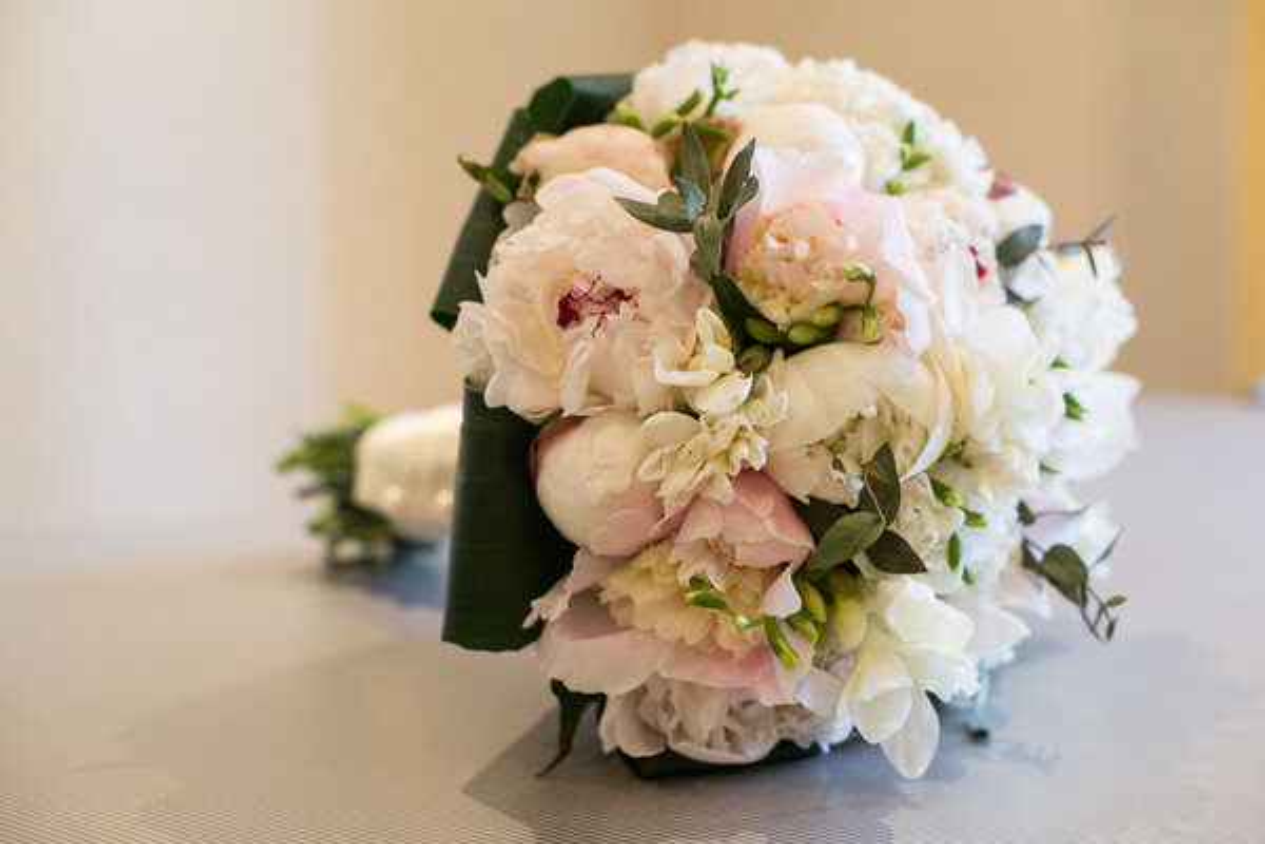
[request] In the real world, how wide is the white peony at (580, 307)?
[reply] About 8.9 centimeters.
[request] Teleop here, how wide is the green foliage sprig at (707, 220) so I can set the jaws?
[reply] About 4.2 centimeters.
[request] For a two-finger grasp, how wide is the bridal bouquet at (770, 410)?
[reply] About 25.6 centimeters.
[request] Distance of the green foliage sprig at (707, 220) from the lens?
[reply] About 59.9 centimeters.
